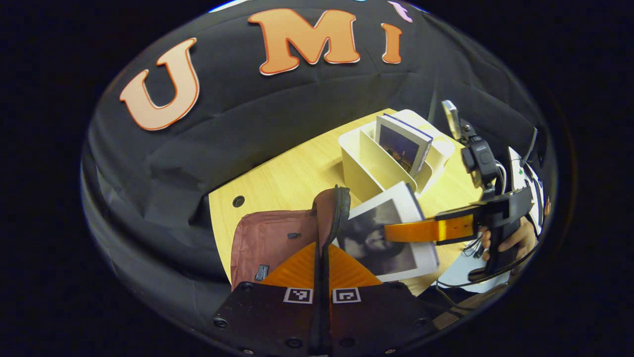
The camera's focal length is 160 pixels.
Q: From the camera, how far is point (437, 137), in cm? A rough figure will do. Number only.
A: 41
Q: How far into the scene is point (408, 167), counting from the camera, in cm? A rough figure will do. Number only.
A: 37
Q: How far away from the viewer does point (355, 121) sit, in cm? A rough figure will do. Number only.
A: 76
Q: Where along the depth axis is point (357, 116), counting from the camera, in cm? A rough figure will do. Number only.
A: 72
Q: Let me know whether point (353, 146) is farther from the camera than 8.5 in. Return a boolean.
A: true
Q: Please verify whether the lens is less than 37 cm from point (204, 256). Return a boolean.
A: false
